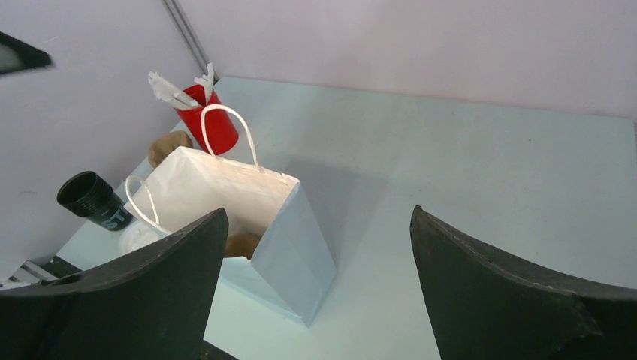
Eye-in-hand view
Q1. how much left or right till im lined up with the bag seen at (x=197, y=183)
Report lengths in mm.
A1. left: 195

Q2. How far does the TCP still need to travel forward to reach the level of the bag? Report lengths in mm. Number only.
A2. 239

